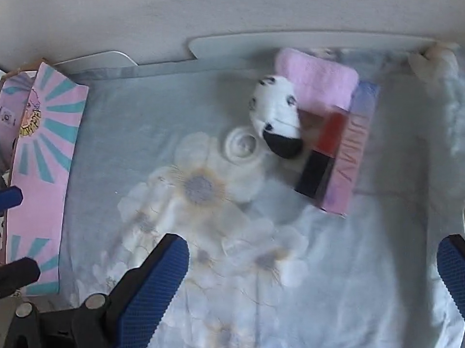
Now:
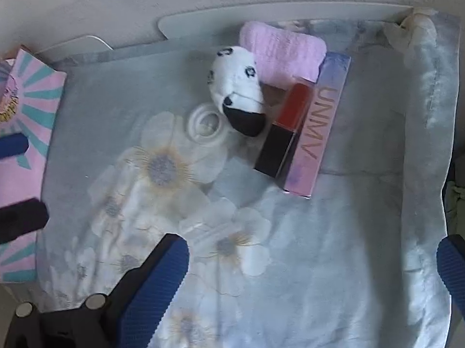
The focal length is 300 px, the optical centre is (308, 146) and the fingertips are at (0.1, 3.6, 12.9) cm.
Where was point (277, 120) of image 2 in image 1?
[316, 145]
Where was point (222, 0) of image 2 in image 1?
[255, 26]
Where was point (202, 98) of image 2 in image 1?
[239, 121]
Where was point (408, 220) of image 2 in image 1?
[433, 236]
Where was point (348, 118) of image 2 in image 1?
[378, 143]
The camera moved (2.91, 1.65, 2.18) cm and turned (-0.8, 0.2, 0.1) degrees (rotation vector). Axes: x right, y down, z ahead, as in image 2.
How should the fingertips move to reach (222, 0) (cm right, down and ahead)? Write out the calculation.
In image 1: (255, 26)
Lens distortion: too large to triangulate
Estimated depth ≈ 24.7 cm
Right of the camera ≈ -8.0 cm
Down from the camera ≈ -13.6 cm
From the fingertips = (right, down, depth) - fingertips = (-8.0, -13.6, 24.7) - (0.1, 3.6, 12.9) = (-8.1, -17.2, 11.8) cm
Between the fingers? no
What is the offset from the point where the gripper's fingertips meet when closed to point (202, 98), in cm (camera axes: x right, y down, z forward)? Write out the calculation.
In image 1: (239, 121)
Lens distortion: too large to triangulate
Estimated depth ≈ 27.4 cm
Right of the camera ≈ -10.2 cm
Down from the camera ≈ -4.6 cm
From the fingertips = (right, down, depth) - fingertips = (-10.2, -4.6, 27.4) - (0.1, 3.6, 12.9) = (-10.3, -8.2, 14.5) cm
Between the fingers? no
